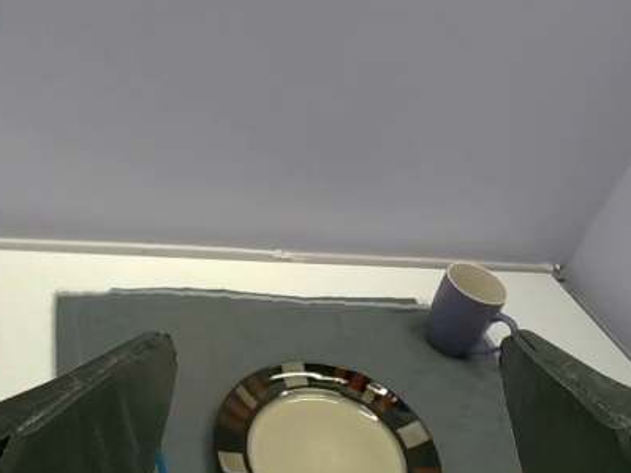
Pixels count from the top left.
Find the distance between the spot at pixel x=45, y=456 and the camera. In cm, please. -> 9.2
Distance of the spot at pixel x=589, y=193 from the lens? In cm, please. -> 100.7
what depth is the spot at pixel x=313, y=75 at
In cm, please. -> 74.3
I want to know how far the spot at pixel x=313, y=75 is from the spot at pixel x=350, y=102. In cm, please. -> 6.2
Could you work out the distance between the spot at pixel x=22, y=367 and the spot at pixel x=340, y=136? In cm, please. -> 45.0
Please report the distance between the lens and the spot at pixel x=340, y=136. In cm, please. -> 80.4
